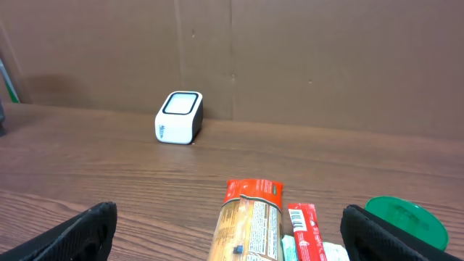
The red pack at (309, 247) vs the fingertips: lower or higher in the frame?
lower
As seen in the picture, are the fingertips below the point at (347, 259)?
no
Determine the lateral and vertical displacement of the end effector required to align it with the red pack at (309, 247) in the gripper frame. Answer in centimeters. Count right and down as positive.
[+8.2, +14.0]
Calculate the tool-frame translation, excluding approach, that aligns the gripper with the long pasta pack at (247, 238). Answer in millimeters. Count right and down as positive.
[+19, +146]
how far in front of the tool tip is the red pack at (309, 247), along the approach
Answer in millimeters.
98
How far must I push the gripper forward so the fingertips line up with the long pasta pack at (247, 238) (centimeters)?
11.3
